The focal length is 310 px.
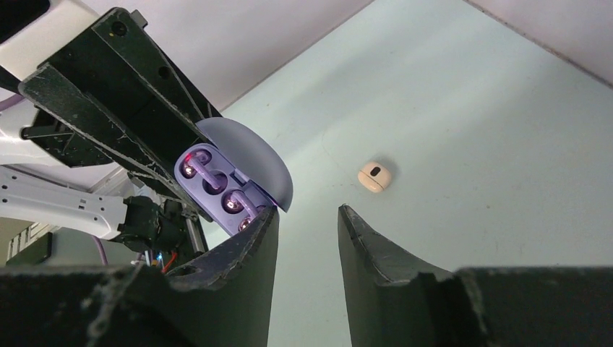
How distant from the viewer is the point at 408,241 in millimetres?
478

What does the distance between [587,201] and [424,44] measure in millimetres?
389

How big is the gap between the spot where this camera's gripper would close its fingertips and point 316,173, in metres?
0.443

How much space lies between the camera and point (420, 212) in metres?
0.488

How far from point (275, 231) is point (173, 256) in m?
0.581

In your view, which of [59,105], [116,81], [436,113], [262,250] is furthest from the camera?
[436,113]

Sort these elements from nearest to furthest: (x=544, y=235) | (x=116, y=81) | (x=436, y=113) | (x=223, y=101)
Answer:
(x=116, y=81) < (x=544, y=235) < (x=436, y=113) < (x=223, y=101)

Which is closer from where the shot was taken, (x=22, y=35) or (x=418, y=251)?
(x=22, y=35)

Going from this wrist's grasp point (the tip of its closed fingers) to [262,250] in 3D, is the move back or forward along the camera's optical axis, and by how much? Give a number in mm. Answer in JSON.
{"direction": "back", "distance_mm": 55}

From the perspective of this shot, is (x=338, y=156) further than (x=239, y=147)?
Yes

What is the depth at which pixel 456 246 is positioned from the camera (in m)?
0.449

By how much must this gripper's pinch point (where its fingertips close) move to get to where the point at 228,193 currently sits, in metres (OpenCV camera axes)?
(-0.039, -0.008, 0.002)

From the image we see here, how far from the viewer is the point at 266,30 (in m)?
0.741

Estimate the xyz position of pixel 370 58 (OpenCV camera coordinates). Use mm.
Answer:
(130, -248, 659)

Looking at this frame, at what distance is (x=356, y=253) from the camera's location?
89 millimetres

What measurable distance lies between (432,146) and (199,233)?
1.586ft

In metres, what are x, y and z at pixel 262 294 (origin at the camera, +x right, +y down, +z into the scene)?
(-0.014, 0.036, 0.093)

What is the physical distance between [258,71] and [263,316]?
79.5 cm

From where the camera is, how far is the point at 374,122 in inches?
23.18

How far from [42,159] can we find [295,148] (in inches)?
16.04

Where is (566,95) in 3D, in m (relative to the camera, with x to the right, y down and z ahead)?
(0.399, -0.124, 0.477)

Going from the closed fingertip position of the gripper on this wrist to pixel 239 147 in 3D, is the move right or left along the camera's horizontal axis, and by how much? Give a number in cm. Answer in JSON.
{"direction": "left", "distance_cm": 3.2}

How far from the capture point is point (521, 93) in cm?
50.4

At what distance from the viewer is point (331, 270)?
50.4cm

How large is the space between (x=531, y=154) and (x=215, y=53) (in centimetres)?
66.8

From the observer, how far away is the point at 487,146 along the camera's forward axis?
0.490m

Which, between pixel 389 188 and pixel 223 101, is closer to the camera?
pixel 389 188
